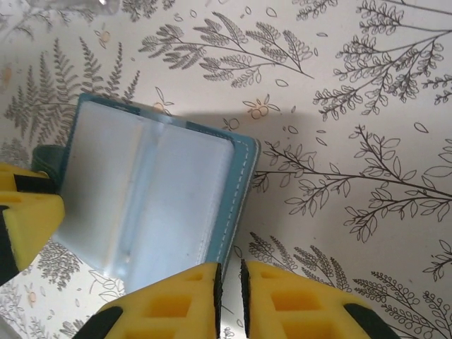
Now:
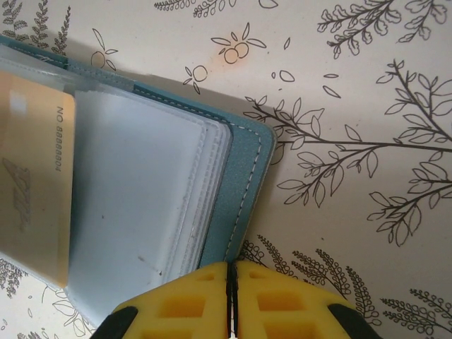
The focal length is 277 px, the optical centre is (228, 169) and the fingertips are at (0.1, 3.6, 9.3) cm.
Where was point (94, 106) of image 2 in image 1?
[154, 136]
